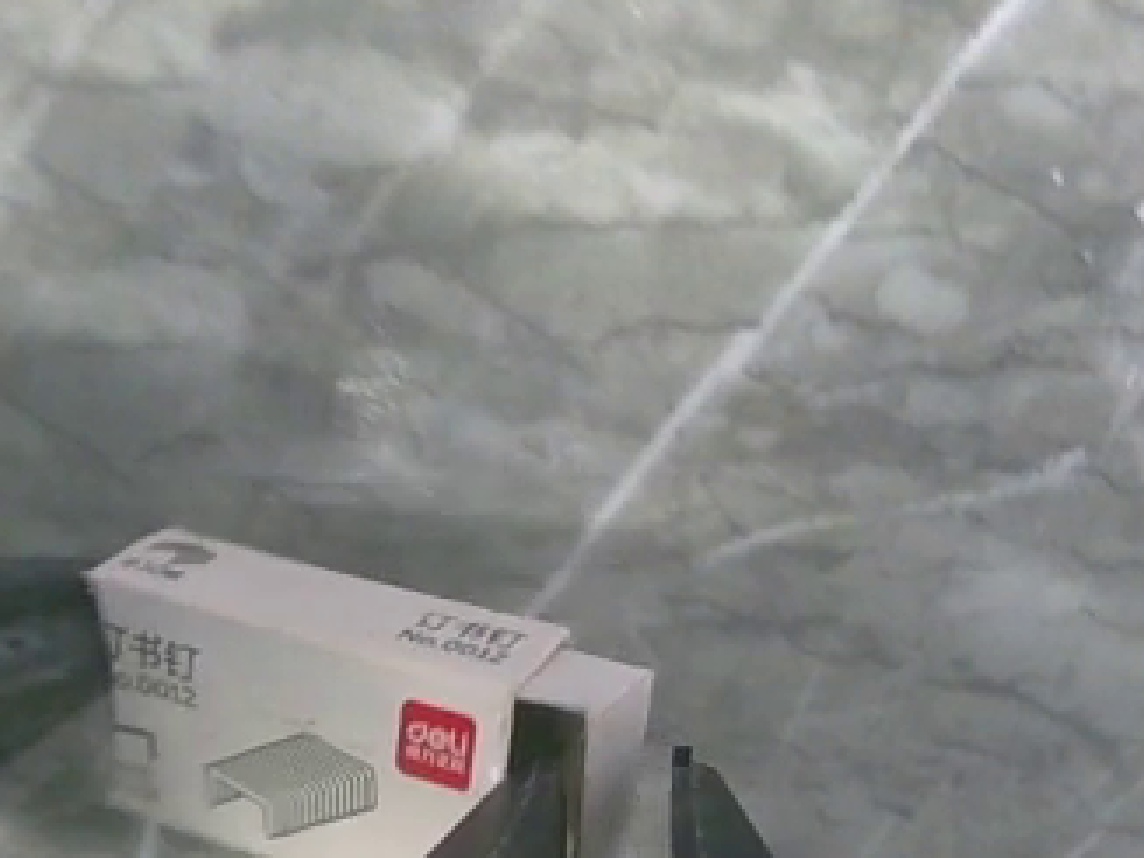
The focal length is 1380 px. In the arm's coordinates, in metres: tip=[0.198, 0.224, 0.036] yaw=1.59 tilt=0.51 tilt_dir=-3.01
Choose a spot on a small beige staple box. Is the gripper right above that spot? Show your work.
Small beige staple box: pixel (313, 716)
Going straight down, the gripper lands at: (616, 778)
Offset right in the image ≈ -0.033 m
Offset up in the image ≈ 0.008 m
Image right, in the arm's axes = (cos(yaw), sin(yaw)) = (cos(1.59), sin(1.59)) = (-0.019, 1.000)
Image up, in the arm's axes = (-sin(yaw), cos(yaw)) = (-1.000, -0.019)
Move = offset right * image right + offset up * image up = -0.033 * (-0.019, 1.000) + 0.008 * (-1.000, -0.019) = (-0.007, -0.033) m
New position = tip + move = (0.198, 0.224) + (-0.007, -0.033) = (0.191, 0.191) m
Distance to move = sqrt((-0.007)^2 + (-0.033)^2) = 0.034 m
Lined up (within 0.02 m)? 0.034 >= 0.02, so no
